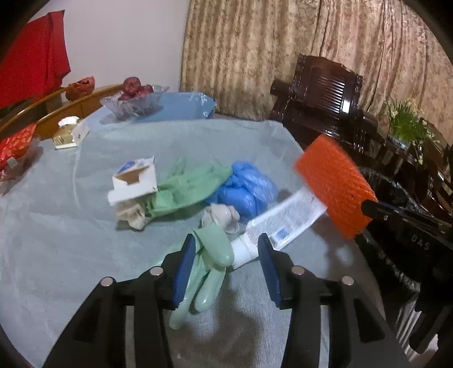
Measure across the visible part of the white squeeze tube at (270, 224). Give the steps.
Real size ≈ 4.6 cm
Edge pixels: (263, 212), (285, 246)
Size in the image = √((285 - 263)² + (246 - 212)²) = 40 px
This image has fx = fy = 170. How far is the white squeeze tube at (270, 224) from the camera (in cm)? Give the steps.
Depth = focal length · real size / size in the image = 170 · 4.6 / 40 = 19.5 cm
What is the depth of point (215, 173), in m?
0.227
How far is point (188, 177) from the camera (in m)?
0.234
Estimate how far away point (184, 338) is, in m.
0.113
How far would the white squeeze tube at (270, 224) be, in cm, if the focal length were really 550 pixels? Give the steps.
Depth = focal length · real size / size in the image = 550 · 4.6 / 40 = 63.2 cm
